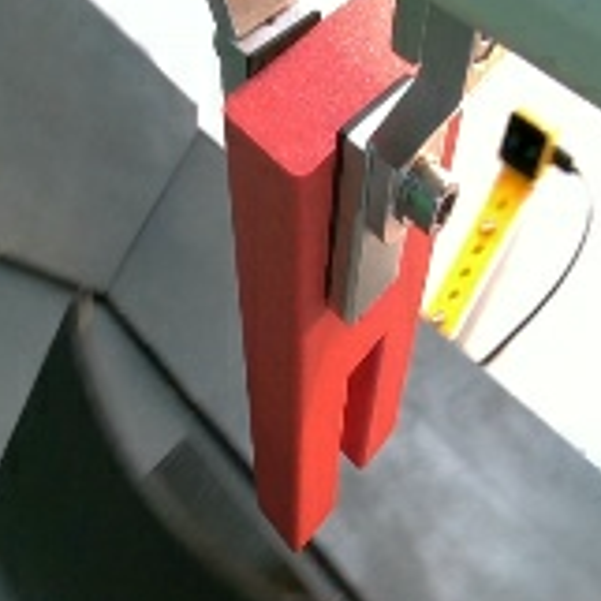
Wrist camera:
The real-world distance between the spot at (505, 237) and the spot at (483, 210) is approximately 31 millimetres.
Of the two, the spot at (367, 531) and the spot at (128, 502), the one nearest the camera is the spot at (128, 502).
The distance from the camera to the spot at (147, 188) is 565 millimetres.
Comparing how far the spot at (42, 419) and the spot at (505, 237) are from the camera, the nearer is the spot at (42, 419).
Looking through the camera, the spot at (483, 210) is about 581 millimetres away.
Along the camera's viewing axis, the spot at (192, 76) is 829 millimetres out.
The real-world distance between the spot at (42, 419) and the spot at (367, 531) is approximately 252 millimetres.
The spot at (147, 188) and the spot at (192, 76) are 306 millimetres apart.
